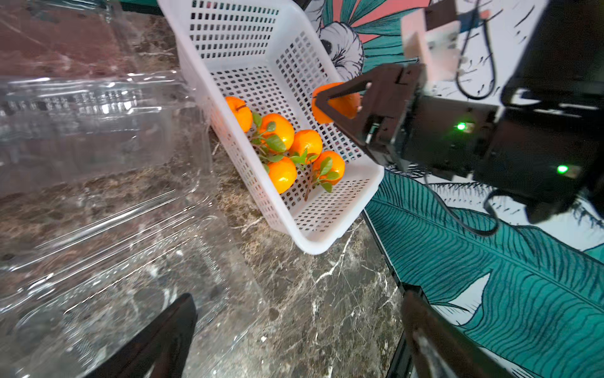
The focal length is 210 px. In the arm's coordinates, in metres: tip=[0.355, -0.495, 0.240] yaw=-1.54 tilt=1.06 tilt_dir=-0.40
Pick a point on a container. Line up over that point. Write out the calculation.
Container: at (252, 54)
Going straight down, the gripper lands at: (187, 295)
Gap right in the image ≈ 0.028 m
Gap up in the image ≈ 0.387 m
Image right, in the arm's axes = (cos(yaw), sin(yaw)) = (cos(-1.54), sin(-1.54)) = (0.031, -1.000)
Image up, in the arm's axes = (-sin(yaw), cos(yaw)) = (1.000, 0.031)
Move = gap right × image right + gap up × image up = 0.028 × (0.031, -1.000) + 0.387 × (1.000, 0.031) = (0.388, -0.016) m
Goal = tip + move = (0.355, -0.495) + (0.388, -0.016) = (0.743, -0.511) m
Distance to move = √(0.388² + (-0.016)²) = 0.388 m
Lined up before the move (within 0.02 m)? 0.388 ≥ 0.02, so no
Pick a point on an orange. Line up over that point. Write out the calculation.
Orange: at (282, 169)
Going straight down, the gripper lands at: (187, 295)
Gap right in the image ≈ 0.084 m
Gap up in the image ≈ 0.157 m
Image right, in the arm's axes = (cos(yaw), sin(yaw)) = (cos(-1.54), sin(-1.54)) = (0.031, -1.000)
Image up, in the arm's axes = (-sin(yaw), cos(yaw)) = (1.000, 0.031)
Move = gap right × image right + gap up × image up = 0.084 × (0.031, -1.000) + 0.157 × (1.000, 0.031) = (0.160, -0.079) m
Goal = tip + move = (0.355, -0.495) + (0.160, -0.079) = (0.515, -0.574) m
Distance to move = √(0.160² + (-0.079)²) = 0.178 m
Lined up before the move (within 0.02 m)? 0.178 ≥ 0.02, so no
